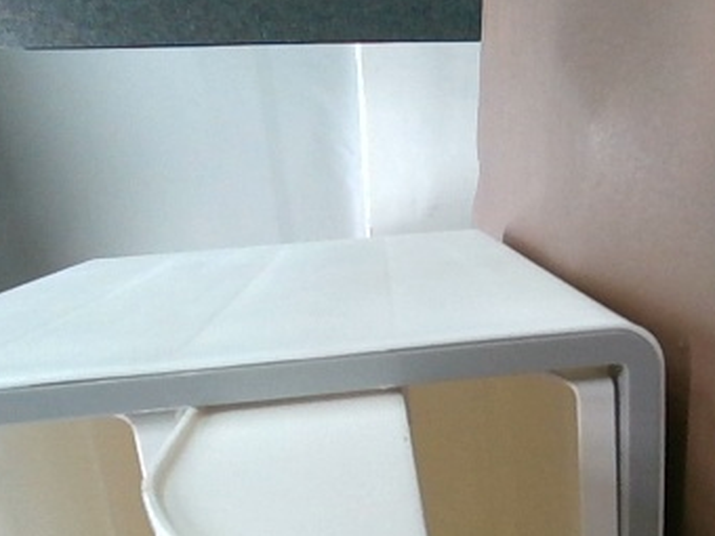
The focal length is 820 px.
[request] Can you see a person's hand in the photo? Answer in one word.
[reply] No
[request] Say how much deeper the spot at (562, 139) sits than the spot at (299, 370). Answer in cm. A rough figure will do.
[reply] Approximately 15 cm.
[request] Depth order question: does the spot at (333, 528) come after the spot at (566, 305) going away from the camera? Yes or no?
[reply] No.
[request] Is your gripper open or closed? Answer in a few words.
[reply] Can't tell from this view
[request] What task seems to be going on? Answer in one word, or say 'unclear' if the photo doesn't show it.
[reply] Unclear
